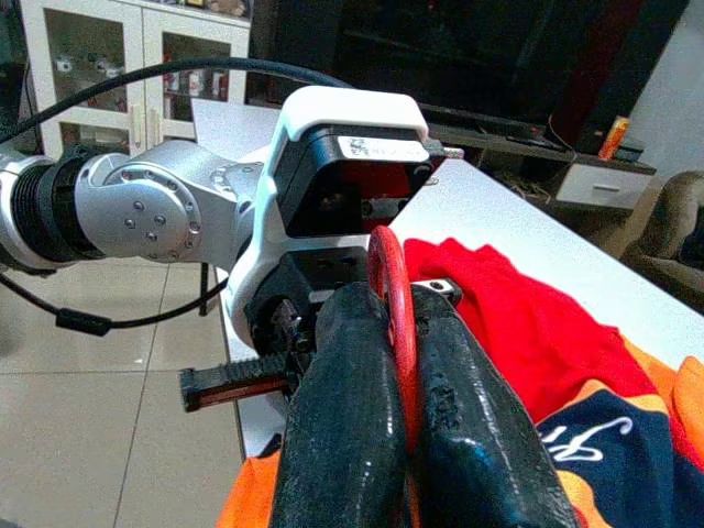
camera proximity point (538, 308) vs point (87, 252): Point (87, 252)
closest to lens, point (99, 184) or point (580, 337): Point (99, 184)
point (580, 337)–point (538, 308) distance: 4.8 cm
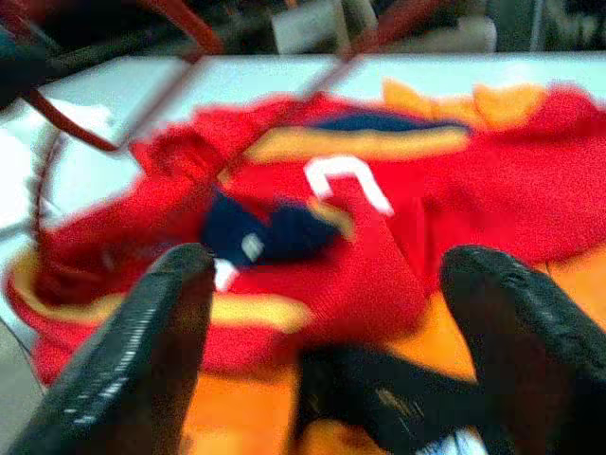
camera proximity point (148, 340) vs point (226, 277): Point (148, 340)
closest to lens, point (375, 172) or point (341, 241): Point (341, 241)
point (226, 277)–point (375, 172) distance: 13.2 cm
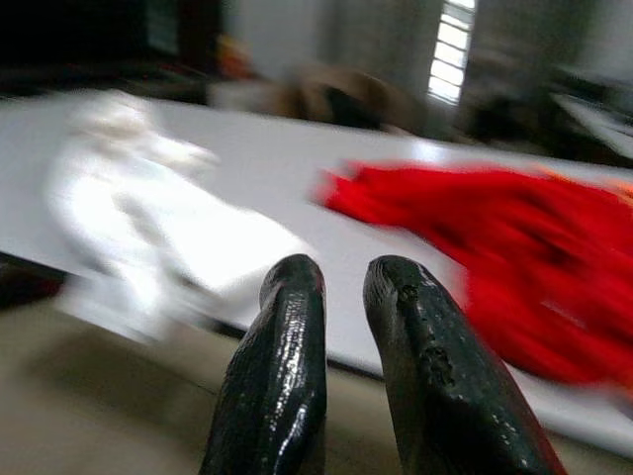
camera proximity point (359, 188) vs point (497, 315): Point (497, 315)
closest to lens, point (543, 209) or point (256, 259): Point (256, 259)
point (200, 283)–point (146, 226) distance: 10.7 cm
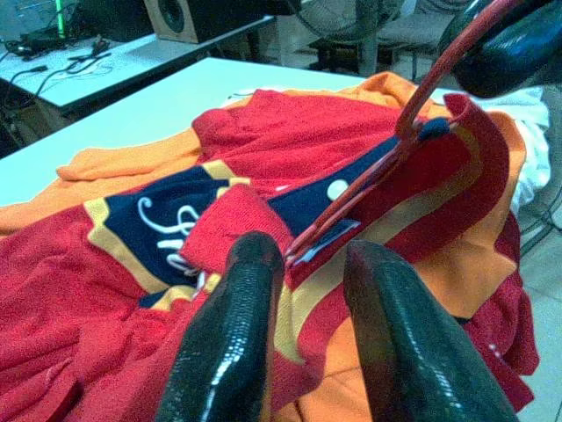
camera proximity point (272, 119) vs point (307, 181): Point (307, 181)
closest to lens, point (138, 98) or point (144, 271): Point (144, 271)
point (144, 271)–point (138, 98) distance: 57.4 cm
